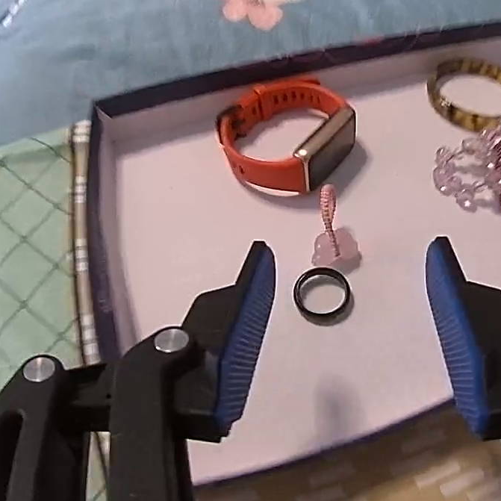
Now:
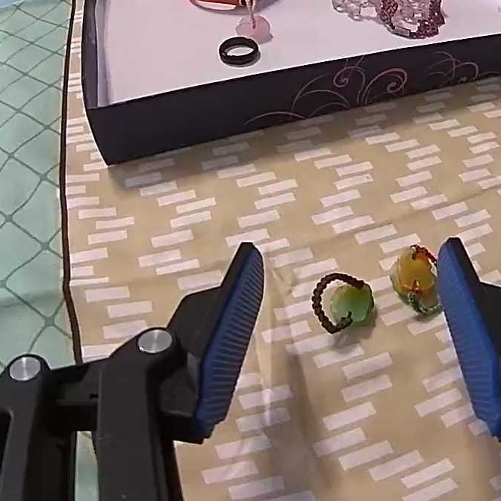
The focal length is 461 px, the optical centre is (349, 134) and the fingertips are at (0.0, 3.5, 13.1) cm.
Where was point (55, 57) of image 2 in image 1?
[58, 277]
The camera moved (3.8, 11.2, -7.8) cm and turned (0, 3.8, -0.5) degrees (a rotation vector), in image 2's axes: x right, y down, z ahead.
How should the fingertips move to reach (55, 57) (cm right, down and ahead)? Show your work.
Same point in image 1: (58, 277)
Lens distortion: too large to triangulate
Depth ≈ 24.1 cm
Right of the camera ≈ -18.2 cm
Down from the camera ≈ -4.8 cm
From the fingertips = (right, down, depth) - fingertips = (-18.2, -4.8, 24.1) - (0.0, 3.5, 13.1) = (-18.2, -8.3, 11.0) cm
Would the fingertips close on that exact spot? no
